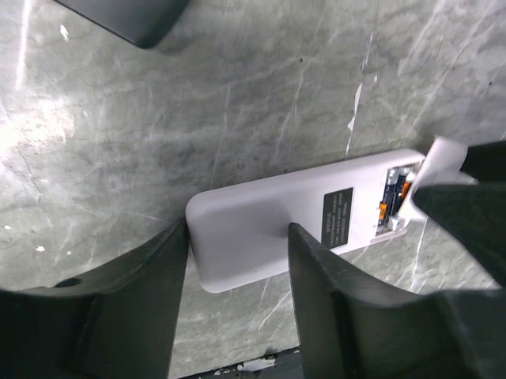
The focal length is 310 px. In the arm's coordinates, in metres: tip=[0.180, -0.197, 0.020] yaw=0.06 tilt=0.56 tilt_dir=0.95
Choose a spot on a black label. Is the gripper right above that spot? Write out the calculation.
Black label: pixel (336, 201)
Spot straight below the gripper: (239, 228)
Gap right in the image ≈ 0.048 m
Gap up in the image ≈ 0.010 m
Image right, in the arm's axes = (cos(yaw), sin(yaw)) = (cos(0.06), sin(0.06)) = (0.998, 0.060)
Image up, in the arm's axes = (-sin(yaw), cos(yaw)) = (-0.060, 0.998)
Move = gap right × image right + gap up × image up = 0.048 × (0.998, 0.060) + 0.010 × (-0.060, 0.998) = (0.047, 0.013) m
Goal = tip + move = (0.180, -0.197) + (0.047, 0.013) = (0.227, -0.184) m
Length of the move = √(0.047² + 0.013²) = 0.049 m
Lined up (within 0.02 m)? 0.049 ≥ 0.02, so no
